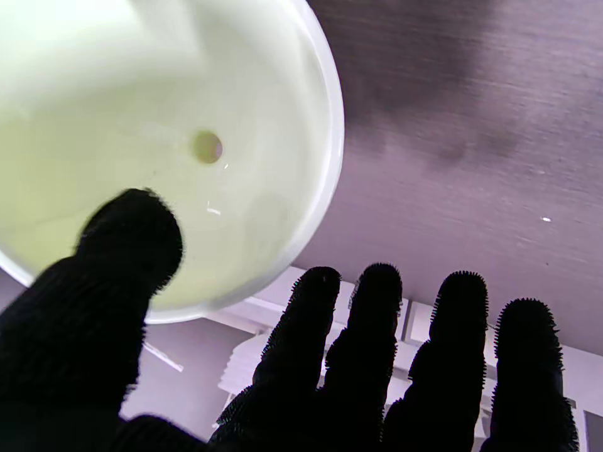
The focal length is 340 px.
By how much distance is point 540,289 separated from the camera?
0.856 feet

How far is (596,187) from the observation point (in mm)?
135

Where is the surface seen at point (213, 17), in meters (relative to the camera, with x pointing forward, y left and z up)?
(0.124, 0.030, 0.072)

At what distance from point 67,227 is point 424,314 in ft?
1.327

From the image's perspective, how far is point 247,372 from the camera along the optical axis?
413 mm

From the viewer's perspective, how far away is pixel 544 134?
121mm

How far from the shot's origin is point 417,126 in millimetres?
143

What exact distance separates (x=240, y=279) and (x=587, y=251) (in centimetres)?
19.6

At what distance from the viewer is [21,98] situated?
4.90 inches

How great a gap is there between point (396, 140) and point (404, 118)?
0.053 ft

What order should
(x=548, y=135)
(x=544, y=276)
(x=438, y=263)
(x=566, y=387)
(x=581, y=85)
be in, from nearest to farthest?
(x=581, y=85) → (x=548, y=135) → (x=544, y=276) → (x=438, y=263) → (x=566, y=387)

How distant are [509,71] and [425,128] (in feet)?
0.132

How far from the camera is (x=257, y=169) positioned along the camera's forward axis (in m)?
0.158

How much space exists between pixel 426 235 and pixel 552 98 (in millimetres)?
143

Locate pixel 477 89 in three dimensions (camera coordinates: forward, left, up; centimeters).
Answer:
(11.5, -6.0, 4.7)

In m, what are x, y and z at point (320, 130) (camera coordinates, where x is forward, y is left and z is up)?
(0.109, -0.006, 0.030)

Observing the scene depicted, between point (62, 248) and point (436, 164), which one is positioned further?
point (436, 164)

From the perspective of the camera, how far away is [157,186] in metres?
0.165

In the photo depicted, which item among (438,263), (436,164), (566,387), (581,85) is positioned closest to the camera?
(581,85)

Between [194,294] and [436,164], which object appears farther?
[436,164]

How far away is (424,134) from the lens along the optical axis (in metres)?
0.146

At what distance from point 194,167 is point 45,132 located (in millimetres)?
57

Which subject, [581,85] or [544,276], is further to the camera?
[544,276]
